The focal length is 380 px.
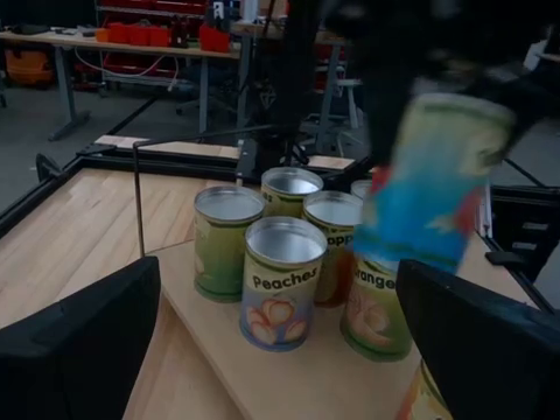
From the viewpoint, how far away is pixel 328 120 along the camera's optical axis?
3.259 meters

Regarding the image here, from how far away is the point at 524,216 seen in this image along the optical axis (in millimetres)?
756

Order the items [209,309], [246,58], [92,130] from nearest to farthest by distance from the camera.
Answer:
1. [209,309]
2. [246,58]
3. [92,130]

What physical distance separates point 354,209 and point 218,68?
11.126ft

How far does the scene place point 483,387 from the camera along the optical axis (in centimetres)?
7.8

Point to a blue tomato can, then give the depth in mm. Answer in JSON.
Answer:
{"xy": [435, 186], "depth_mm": 205}

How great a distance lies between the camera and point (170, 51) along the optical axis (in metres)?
2.909

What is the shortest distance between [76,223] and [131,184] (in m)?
0.148

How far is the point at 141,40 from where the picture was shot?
2.978 m

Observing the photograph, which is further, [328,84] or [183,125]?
[183,125]

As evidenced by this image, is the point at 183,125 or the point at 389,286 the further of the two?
the point at 183,125

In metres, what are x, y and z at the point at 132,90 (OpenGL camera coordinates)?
(-1.892, 1.530, -4.701)

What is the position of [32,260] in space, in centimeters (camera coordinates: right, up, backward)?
(-31.1, -6.3, -44.8)

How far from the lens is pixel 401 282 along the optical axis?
0.358 ft

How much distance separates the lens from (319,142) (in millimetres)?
3123

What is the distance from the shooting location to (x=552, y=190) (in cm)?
80.1

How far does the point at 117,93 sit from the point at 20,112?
1.182 meters

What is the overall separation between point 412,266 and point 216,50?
3.175 m
